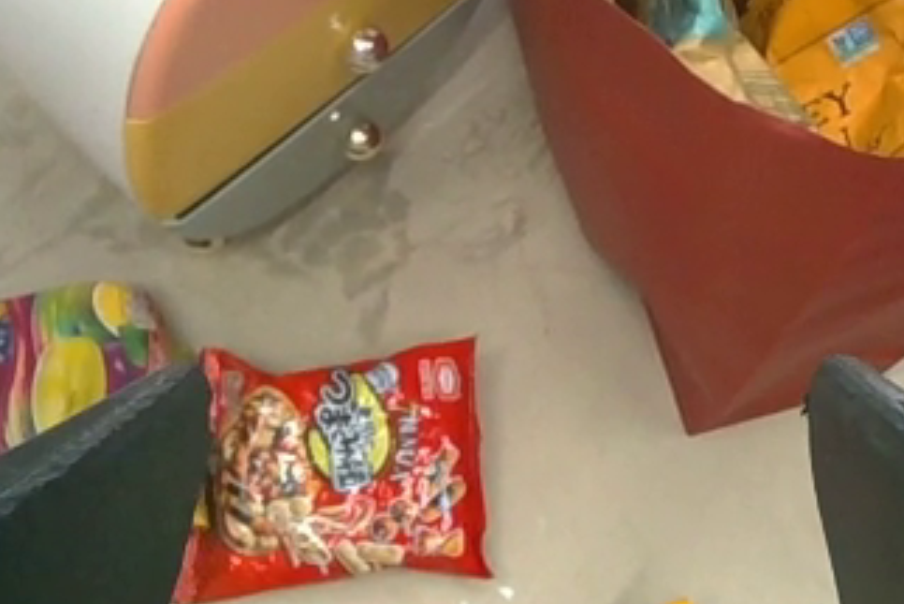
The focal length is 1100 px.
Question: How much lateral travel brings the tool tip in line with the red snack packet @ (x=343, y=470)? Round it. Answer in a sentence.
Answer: With respect to the gripper tips, the lateral displacement of the red snack packet @ (x=343, y=470) is 9 cm left.

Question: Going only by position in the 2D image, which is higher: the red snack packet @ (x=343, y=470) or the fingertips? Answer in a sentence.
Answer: The fingertips are higher in the 2D image.

